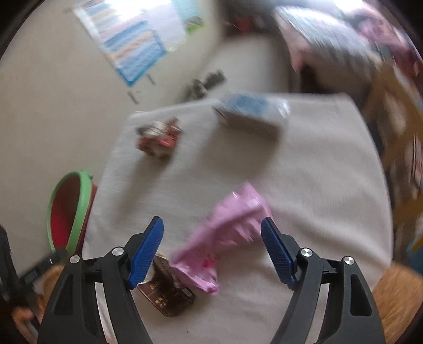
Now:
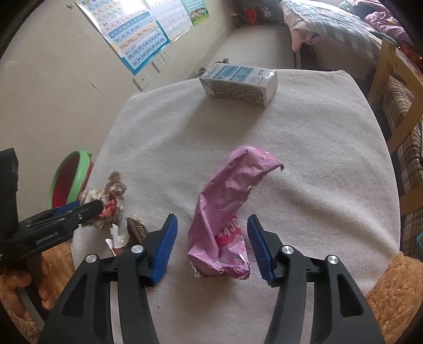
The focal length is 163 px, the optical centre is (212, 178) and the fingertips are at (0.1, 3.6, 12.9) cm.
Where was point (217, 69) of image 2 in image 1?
[233, 99]
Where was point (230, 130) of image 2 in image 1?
[246, 165]
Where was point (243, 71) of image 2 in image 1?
[258, 104]
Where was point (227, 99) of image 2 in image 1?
[240, 130]
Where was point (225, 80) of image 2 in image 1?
[243, 113]
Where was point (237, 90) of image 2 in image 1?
[253, 124]
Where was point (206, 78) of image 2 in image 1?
[222, 110]
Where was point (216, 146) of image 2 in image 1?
[231, 181]
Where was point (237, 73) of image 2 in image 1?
[254, 107]
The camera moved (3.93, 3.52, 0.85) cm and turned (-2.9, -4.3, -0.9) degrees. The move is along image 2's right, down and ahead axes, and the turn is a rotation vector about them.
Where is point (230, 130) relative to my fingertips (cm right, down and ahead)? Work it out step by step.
Match in image 1: (246, 165)
Lens distortion: small
With the camera's turn undone = (246, 165) rotated by (2.9, 4.3, 0.9) degrees = (259, 157)
Disparity in x = 259 - 230 = 29 px
Pixels from centre = 259 - 212 = 47 px
Depth = (focal length · move right - pixels from centre · move ahead) / disparity = (163 · 3.93 - 47 · 0.85) / 29 = (640.59 - 39.95) / 29 = 600.64 / 29 = 20.7 cm
Right of the camera ≈ 2.4 cm
Down from the camera ≈ -6.4 cm
From the fingertips = (right, down, depth) - fingertips = (2.4, -6.4, 20.7) - (0.1, 3.6, 12.9) = (2.3, -10.0, 7.8) cm
Between the fingers? no
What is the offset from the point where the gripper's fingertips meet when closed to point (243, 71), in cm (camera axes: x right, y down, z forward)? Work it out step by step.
Match in image 1: (258, 104)
Lens distortion: large, but it has little effect on this depth
With the camera's turn undone = (258, 104) rotated by (2.9, 4.3, 0.9) degrees = (274, 93)
Disparity in x = 274 - 243 = 31 px
Pixels from centre = 274 - 212 = 62 px
Depth = (focal length · move right - pixels from centre · move ahead) / disparity = (163 · 3.93 - 62 · 0.85) / 31 = (640.59 - 52.7) / 31 = 587.89 / 31 = 19.0 cm
Right of the camera ≈ 4.4 cm
Down from the camera ≈ -15.1 cm
From the fingertips = (right, down, depth) - fingertips = (4.4, -15.1, 19.0) - (0.1, 3.6, 12.9) = (4.3, -18.7, 6.1) cm
Between the fingers? no
